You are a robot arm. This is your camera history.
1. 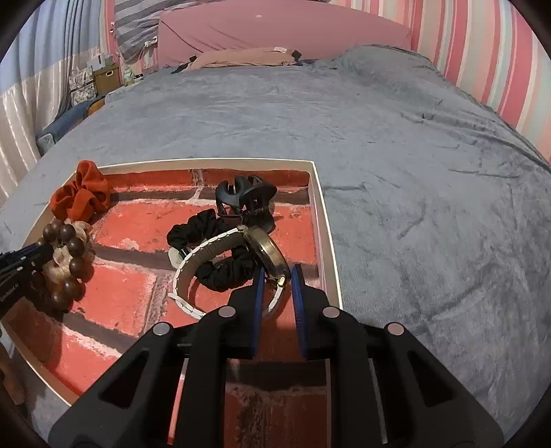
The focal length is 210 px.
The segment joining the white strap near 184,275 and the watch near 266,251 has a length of 6 centimeters.
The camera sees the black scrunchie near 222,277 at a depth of 13 centimeters.
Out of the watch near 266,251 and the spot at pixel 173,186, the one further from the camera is the spot at pixel 173,186.
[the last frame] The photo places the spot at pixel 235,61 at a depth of 100 centimeters.
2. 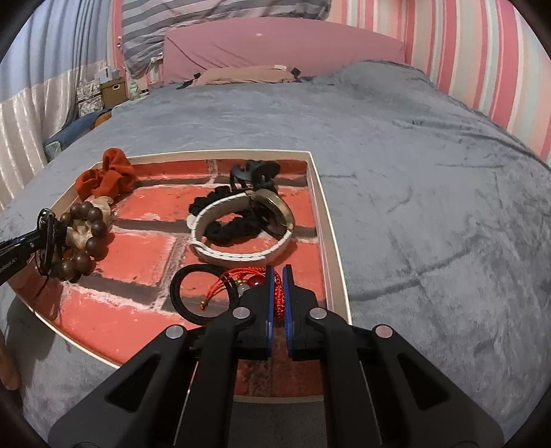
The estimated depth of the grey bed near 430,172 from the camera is 29 centimeters.
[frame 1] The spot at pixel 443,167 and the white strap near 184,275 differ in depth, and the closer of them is the white strap near 184,275.
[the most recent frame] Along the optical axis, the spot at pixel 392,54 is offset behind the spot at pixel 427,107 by 66 centimeters.
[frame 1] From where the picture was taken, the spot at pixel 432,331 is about 11 centimeters away.
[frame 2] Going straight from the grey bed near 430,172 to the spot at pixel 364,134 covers 18 centimeters.
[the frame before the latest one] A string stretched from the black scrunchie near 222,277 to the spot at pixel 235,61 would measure 133 centimeters.
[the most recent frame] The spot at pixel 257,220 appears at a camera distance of 17 centimeters.
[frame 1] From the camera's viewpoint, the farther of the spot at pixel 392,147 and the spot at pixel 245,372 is the spot at pixel 392,147.
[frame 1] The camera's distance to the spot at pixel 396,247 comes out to 17 centimeters.
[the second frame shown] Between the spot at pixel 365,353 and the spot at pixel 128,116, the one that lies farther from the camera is the spot at pixel 128,116.
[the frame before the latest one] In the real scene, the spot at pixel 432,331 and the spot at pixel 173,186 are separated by 29 centimeters, point to point.
